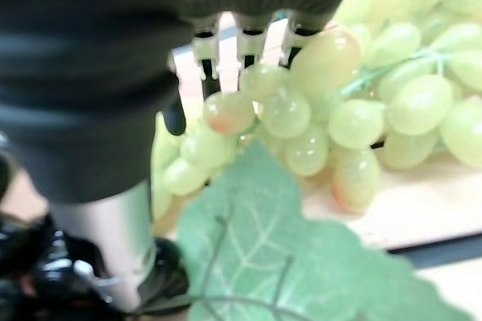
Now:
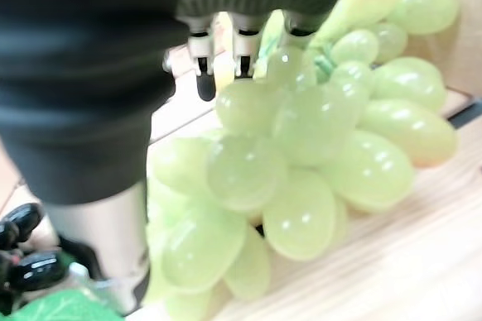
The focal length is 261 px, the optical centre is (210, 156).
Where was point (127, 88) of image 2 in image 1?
on the gripper
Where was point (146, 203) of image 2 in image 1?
on the gripper
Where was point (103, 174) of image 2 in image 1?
on the gripper
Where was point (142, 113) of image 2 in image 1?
on the gripper
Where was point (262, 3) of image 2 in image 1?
on the gripper
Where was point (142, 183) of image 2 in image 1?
on the gripper
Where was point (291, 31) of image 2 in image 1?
on the gripper
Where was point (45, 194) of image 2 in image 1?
on the gripper
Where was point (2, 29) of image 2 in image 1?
on the gripper
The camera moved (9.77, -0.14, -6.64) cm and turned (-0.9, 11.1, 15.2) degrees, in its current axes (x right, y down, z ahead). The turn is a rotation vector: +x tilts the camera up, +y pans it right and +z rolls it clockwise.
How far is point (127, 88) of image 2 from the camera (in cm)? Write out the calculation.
Same point in image 1: it moves with the camera, so can't triangulate
Depth ≈ 5.5 cm
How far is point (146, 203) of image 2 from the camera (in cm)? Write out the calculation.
Same point in image 1: it moves with the camera, so can't triangulate
Depth ≈ 8.2 cm
